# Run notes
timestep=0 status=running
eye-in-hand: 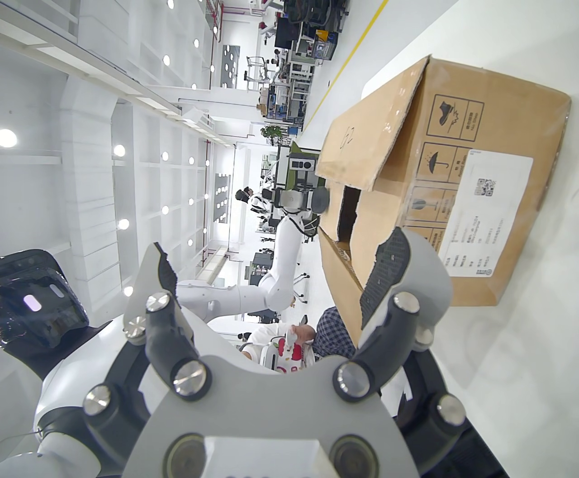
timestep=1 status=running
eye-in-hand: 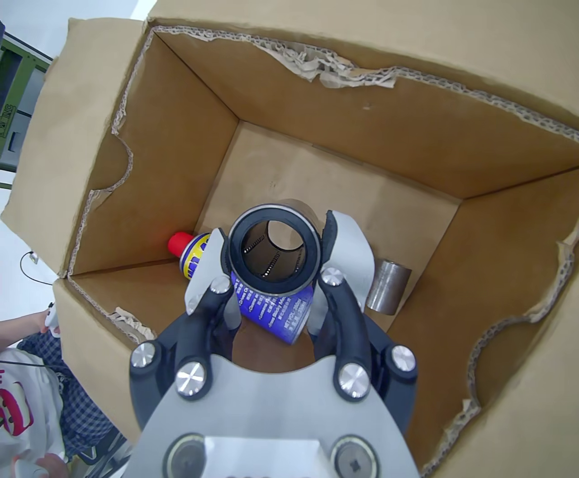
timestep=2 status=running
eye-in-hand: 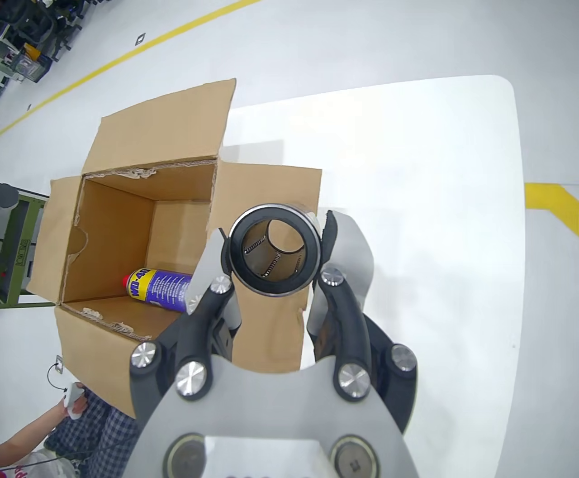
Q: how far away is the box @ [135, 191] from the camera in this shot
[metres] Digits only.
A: 0.43
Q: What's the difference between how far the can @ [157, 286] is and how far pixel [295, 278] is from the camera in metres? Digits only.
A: 0.27
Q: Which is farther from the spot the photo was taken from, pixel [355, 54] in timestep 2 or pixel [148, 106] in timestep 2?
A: pixel [355, 54] in timestep 2
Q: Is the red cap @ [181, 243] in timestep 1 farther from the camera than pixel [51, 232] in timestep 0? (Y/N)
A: N
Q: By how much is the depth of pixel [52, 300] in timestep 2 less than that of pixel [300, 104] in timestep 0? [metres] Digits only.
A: 5.17
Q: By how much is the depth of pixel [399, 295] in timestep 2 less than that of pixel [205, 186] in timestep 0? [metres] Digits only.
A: 6.80
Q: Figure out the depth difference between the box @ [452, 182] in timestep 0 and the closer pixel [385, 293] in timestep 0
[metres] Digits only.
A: 0.11
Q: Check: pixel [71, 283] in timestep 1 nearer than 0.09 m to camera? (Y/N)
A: N
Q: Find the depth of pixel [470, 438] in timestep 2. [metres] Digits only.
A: 0.24
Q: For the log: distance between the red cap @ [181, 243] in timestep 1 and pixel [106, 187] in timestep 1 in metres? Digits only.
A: 0.10
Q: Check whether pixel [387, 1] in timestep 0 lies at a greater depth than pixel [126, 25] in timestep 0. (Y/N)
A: N
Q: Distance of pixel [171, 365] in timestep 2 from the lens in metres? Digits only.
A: 0.07
